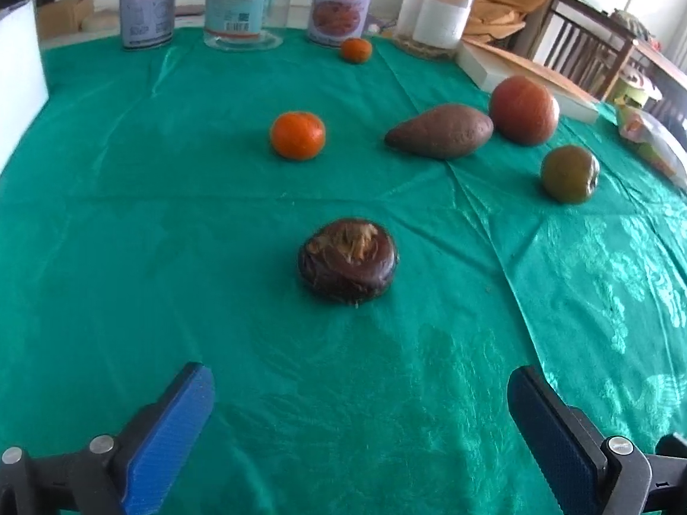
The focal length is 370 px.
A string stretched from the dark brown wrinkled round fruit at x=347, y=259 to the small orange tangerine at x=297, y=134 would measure 9.3 cm.
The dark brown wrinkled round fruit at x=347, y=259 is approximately 4.3 cm in width.
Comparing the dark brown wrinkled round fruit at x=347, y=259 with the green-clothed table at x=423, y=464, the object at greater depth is the dark brown wrinkled round fruit.
